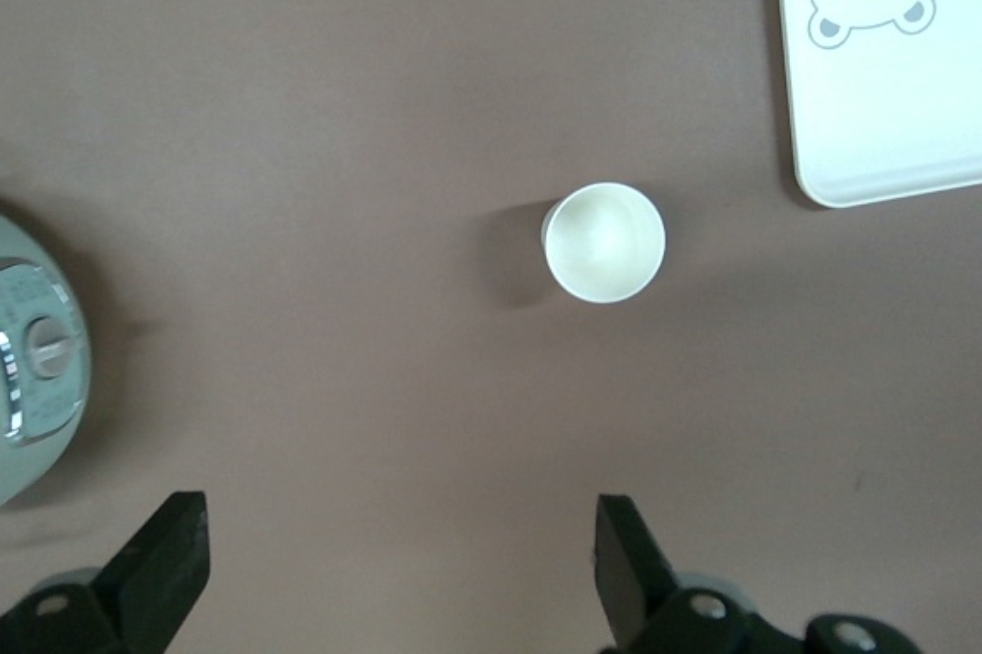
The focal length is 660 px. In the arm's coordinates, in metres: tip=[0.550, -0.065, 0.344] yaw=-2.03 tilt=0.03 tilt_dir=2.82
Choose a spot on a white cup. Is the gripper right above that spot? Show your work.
White cup: at (605, 230)
Where the gripper would land: (427, 305)
Gap right in the image: about 0.136 m
Gap up in the image: about 0.056 m
Image right, in the arm's axes = (cos(yaw), sin(yaw)) = (cos(-2.03), sin(-2.03)) = (-0.443, -0.896)
Image up, in the arm's axes = (-sin(yaw), cos(yaw)) = (0.896, -0.443)
Move = gap right * image right + gap up * image up = 0.136 * (-0.443, -0.896) + 0.056 * (0.896, -0.443) = (-0.010, -0.147) m
New position = tip + move = (0.550, -0.065) + (-0.010, -0.147) = (0.540, -0.212) m
Length of the move = sqrt((-0.010)^2 + (-0.147)^2) = 0.147 m
Lined up (within 0.02 m)? 0.147 >= 0.02, so no
